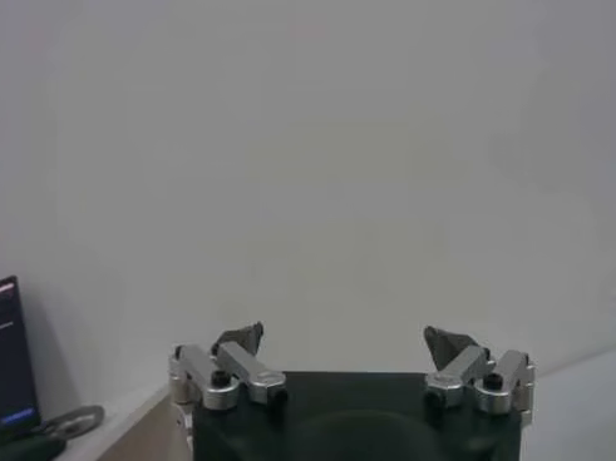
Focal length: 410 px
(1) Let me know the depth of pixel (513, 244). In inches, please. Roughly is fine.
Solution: 25 inches
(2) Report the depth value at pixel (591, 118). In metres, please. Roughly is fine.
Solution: 0.60 metres
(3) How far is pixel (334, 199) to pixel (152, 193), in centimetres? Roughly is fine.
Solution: 30 centimetres
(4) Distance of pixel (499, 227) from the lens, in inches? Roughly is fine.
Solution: 25 inches
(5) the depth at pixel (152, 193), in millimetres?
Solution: 687 millimetres
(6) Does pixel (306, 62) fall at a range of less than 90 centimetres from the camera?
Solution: yes
